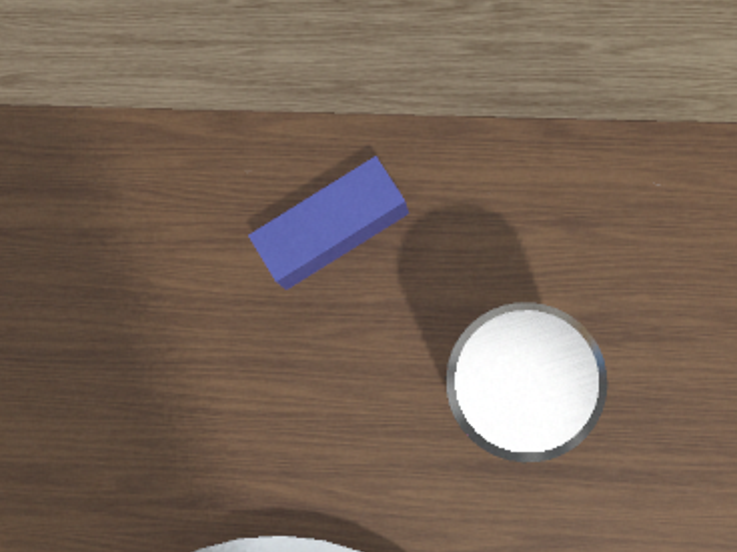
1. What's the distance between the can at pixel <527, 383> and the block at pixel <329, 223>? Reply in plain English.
The segment joining the can at pixel <527, 383> and the block at pixel <329, 223> has a length of 0.173 meters.
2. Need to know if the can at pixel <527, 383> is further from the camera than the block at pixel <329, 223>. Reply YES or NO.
NO
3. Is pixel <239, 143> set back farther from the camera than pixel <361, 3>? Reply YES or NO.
NO
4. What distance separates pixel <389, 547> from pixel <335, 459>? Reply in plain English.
The estimated distance from pixel <335, 459> to pixel <389, 547> is 0.057 meters.
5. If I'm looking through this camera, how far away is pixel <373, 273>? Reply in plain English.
Pixel <373, 273> is at a depth of 0.450 meters.
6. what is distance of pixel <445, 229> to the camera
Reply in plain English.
Pixel <445, 229> is at a depth of 0.449 meters.
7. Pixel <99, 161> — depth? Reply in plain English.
The camera sees pixel <99, 161> at a depth of 0.490 meters.
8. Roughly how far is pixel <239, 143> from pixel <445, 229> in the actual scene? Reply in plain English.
The distance from pixel <239, 143> to pixel <445, 229> is 0.137 meters.
